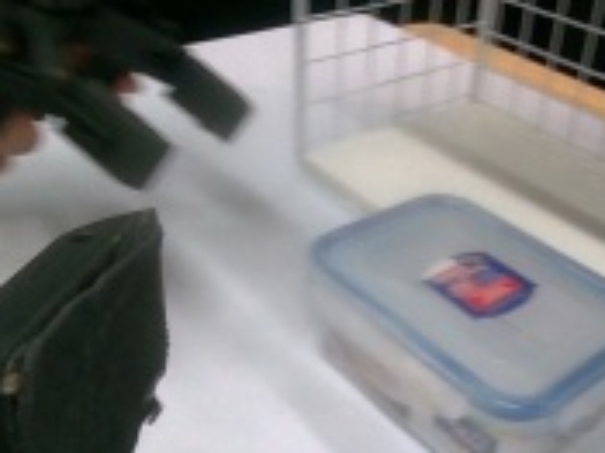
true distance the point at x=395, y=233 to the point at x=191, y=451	0.120 m
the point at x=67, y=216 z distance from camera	0.424 m
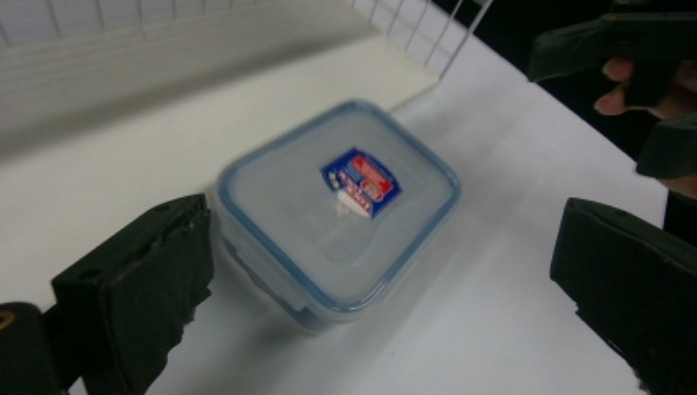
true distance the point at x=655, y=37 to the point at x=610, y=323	0.176 m
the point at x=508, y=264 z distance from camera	0.259 m
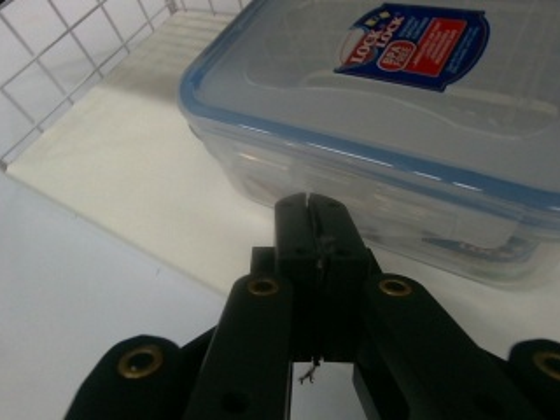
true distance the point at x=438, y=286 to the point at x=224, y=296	0.072 m
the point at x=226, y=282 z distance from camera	0.135 m
